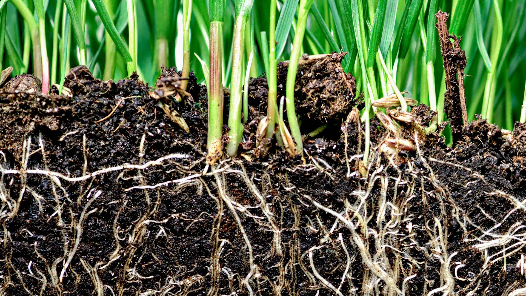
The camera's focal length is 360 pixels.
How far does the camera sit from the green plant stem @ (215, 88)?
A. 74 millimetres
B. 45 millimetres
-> A.
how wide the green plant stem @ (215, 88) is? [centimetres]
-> 0.3 centimetres
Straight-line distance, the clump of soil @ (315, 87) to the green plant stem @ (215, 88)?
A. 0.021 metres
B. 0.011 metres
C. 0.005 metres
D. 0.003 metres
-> A.
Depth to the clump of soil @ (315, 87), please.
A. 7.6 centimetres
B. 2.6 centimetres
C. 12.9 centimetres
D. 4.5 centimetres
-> A.
